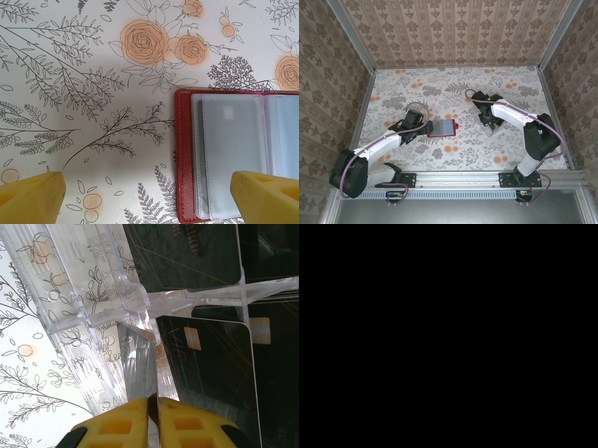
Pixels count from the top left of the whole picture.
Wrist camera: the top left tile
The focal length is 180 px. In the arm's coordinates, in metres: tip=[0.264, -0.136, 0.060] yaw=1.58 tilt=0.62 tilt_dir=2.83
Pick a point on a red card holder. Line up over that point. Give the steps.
Red card holder: at (187, 154)
Where the gripper would land: (140, 165)
Error right in the image ≈ 0.035 m
Error up in the image ≈ 0.008 m
Image right, in the arm's axes = (cos(yaw), sin(yaw)) = (cos(1.58), sin(1.58)) = (-0.009, 1.000)
Image up, in the arm's axes = (-sin(yaw), cos(yaw)) = (-1.000, -0.009)
Move = error right × image right + error up × image up = 0.035 × (-0.009, 1.000) + 0.008 × (-1.000, -0.009) = (-0.008, 0.035) m
Goal = tip + move = (0.264, -0.136) + (-0.008, 0.035) = (0.256, -0.101) m
Length of the move = √((-0.008)² + 0.035²) = 0.036 m
Lined up to begin with (within 0.02 m)? 0.036 ≥ 0.02, so no
